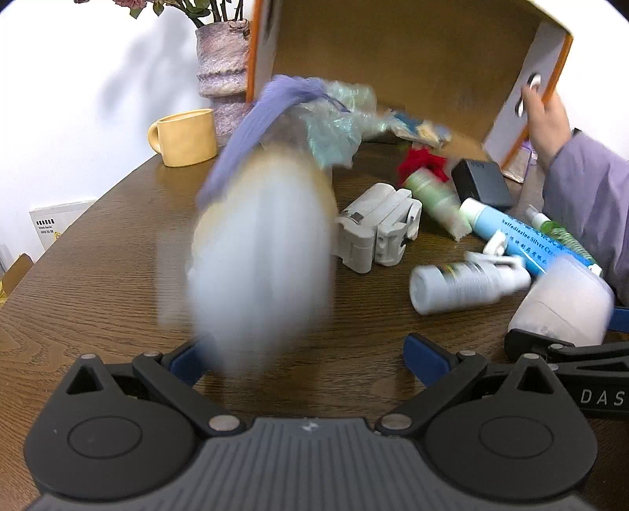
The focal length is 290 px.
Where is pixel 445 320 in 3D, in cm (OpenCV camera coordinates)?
(8.3, 3.4, 16.8)

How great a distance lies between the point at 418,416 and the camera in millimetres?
61

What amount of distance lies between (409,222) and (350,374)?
13.1 cm

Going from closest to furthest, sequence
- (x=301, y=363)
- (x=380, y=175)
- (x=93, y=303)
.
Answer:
(x=301, y=363) → (x=93, y=303) → (x=380, y=175)

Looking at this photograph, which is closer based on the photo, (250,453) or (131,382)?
(250,453)

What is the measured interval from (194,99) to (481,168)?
58.8cm

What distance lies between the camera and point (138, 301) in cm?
17.7

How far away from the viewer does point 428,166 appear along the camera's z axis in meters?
0.267

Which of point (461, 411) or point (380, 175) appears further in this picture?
point (380, 175)

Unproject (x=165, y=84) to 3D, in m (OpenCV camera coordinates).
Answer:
(-0.335, -0.413, 0.514)

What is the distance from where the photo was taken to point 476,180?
0.819 feet

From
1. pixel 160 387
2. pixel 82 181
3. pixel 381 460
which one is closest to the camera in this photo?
pixel 381 460

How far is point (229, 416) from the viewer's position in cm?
6.2

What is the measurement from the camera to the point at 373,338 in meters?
0.159

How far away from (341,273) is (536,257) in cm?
16.2

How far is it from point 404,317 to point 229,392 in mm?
109

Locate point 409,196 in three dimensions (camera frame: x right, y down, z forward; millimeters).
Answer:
(83, -59, 238)

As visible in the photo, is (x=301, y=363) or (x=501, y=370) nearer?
(x=501, y=370)

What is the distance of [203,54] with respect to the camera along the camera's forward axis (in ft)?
1.291

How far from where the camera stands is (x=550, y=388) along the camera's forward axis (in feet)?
0.196

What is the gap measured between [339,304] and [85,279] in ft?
0.684

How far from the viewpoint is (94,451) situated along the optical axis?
0.039 meters

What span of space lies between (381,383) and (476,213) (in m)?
0.181
